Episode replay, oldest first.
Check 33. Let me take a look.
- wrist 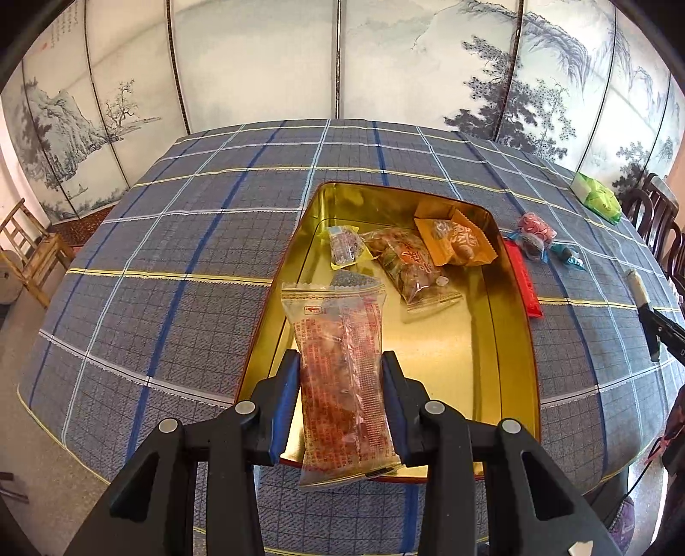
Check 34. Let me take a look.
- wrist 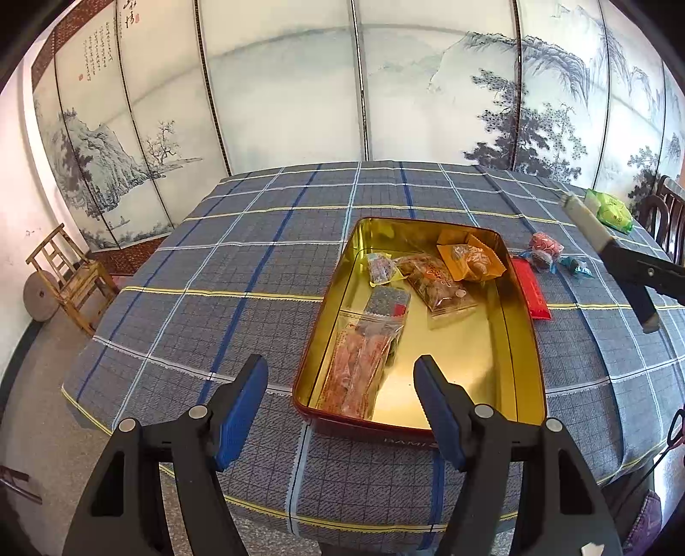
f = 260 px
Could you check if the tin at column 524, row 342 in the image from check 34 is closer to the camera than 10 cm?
No
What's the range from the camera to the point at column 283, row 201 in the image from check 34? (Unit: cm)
48.8 cm
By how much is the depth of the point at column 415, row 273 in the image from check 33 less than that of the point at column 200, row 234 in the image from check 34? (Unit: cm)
22.6 cm
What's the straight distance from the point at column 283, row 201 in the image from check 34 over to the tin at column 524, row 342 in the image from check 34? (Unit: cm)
46.4 cm
